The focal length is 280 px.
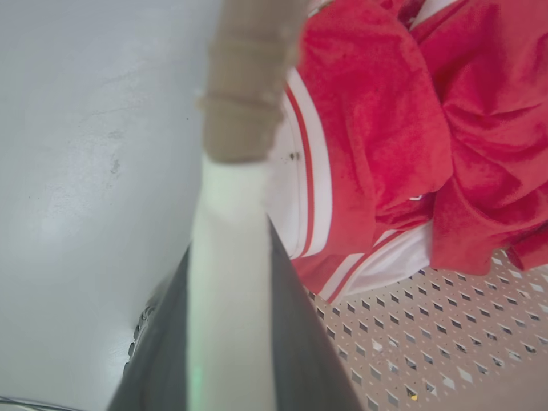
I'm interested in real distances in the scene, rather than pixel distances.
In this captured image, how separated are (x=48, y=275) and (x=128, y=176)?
0.20 meters

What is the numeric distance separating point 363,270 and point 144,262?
1.011ft

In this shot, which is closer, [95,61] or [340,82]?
[340,82]

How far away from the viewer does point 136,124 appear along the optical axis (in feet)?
1.01

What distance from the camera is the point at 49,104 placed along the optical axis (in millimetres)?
271

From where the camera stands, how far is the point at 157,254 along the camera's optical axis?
15.62 inches

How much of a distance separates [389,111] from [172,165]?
0.26 m

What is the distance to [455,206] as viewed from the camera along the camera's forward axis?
21.1 centimetres

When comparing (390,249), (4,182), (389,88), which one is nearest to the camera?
(389,88)

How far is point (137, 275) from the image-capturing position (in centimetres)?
40.3

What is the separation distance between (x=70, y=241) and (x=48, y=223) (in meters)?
0.04

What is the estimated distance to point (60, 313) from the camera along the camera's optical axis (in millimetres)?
395

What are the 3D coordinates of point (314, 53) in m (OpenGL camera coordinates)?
(0.026, 0.098, -0.180)

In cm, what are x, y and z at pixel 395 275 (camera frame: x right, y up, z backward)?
(10.3, -6.0, -25.2)

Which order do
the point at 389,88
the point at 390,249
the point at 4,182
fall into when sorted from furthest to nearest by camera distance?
the point at 4,182 > the point at 390,249 > the point at 389,88

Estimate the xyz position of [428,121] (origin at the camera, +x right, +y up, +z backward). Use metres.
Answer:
(0.092, 0.050, -0.175)

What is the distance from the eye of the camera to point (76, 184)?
0.32 m

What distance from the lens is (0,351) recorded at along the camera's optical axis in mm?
394

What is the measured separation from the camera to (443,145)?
0.18 metres

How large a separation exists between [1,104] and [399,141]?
1.264ft

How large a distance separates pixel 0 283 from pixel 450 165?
539 mm

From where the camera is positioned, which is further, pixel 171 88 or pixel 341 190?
pixel 171 88

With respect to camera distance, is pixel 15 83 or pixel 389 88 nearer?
pixel 389 88
